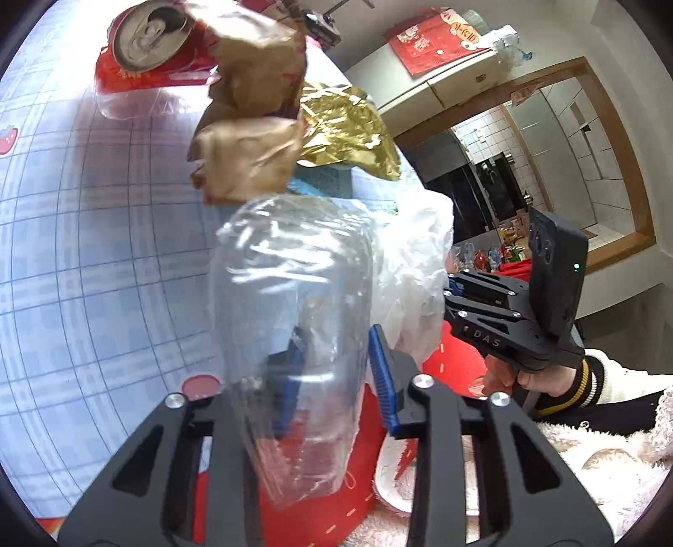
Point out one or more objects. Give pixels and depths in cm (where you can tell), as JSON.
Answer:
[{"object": "white cabinet", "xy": [454, 80], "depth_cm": 112.7}, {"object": "red can", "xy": [147, 42]}, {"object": "clear plastic bottle", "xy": [295, 320]}]

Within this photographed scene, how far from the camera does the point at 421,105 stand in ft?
4.55

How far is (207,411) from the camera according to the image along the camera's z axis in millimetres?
70

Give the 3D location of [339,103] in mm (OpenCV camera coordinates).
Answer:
(2, -148, 196)

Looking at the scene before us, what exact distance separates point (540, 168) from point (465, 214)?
132.8cm

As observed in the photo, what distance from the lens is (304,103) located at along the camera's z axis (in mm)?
179

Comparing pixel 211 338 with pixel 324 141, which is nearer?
pixel 211 338

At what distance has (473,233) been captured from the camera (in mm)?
3022

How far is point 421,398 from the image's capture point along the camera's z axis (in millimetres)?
78

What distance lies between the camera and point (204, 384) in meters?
0.12

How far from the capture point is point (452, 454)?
0.05m

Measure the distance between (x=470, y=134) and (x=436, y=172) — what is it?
940 mm

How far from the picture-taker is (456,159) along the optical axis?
112.22 inches

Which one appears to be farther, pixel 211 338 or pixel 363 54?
pixel 363 54

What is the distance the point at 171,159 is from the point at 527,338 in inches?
10.73

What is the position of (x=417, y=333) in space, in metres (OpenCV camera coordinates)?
(0.055, 0.043, 0.167)

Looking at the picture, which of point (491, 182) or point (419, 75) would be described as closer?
point (419, 75)

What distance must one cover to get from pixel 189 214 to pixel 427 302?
0.16m
